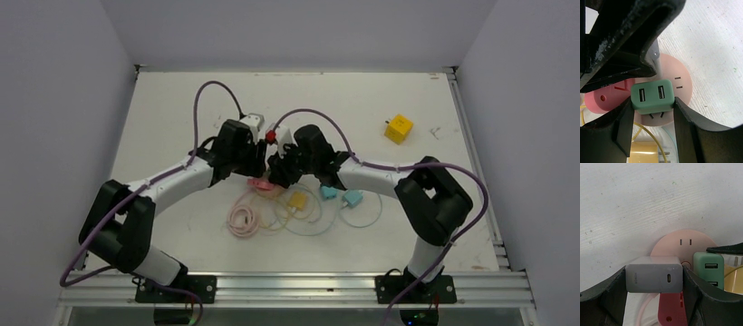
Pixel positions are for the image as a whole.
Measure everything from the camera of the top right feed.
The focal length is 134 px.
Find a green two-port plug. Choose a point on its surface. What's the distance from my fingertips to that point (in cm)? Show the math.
Where the fingertips would meet: pixel (653, 99), depth ≈ 14.9 cm
Green two-port plug: pixel (652, 95), depth ≈ 11.9 cm
Forward = object depth - fingertip depth = 11.9 - 14.9 = -3.0 cm
Right of the fingertips ≈ -0.1 cm
Down from the fingertips ≈ -0.7 cm
Distance = √(forward² + right² + down²) = √((-3.0)² + (-0.1)² + (-0.7)²) = 3.1 cm
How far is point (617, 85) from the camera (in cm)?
14.2
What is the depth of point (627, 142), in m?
0.11
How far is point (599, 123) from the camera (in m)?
0.07
